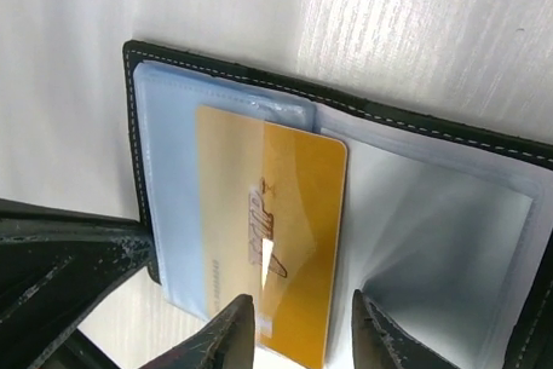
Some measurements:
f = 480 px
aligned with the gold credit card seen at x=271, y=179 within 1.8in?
yes
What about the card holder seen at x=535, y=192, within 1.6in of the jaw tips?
no
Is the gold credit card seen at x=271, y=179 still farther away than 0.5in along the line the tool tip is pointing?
yes
